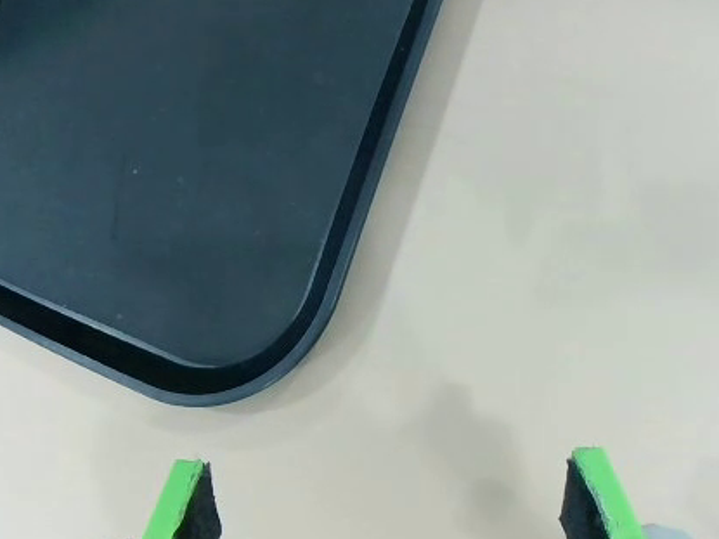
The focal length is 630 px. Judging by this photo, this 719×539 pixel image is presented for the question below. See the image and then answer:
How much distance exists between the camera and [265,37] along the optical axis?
0.255 metres

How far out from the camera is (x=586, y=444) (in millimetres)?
212

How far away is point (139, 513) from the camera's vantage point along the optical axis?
0.795 ft

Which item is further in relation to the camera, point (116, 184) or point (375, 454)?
point (116, 184)

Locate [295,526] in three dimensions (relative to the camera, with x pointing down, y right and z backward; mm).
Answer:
(99, -26, -229)

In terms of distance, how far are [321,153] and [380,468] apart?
0.123 m

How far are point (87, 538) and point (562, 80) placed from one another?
0.923 feet

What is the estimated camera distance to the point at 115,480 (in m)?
0.247

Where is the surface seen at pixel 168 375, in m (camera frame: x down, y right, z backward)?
(0.041, -0.075, -0.236)

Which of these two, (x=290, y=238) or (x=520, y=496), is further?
(x=290, y=238)

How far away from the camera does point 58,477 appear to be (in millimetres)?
253

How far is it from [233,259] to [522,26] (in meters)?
0.150

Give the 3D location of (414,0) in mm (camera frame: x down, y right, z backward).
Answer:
(-112, 22, -243)

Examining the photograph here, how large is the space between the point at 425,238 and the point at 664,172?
9.7 cm

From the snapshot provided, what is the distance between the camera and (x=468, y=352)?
0.225m

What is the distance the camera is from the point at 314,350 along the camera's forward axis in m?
0.237

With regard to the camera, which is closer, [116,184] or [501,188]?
[501,188]

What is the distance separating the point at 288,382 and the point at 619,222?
0.140 meters

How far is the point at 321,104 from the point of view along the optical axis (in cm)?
24.5

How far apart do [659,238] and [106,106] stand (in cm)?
24.3

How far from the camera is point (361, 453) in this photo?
228mm
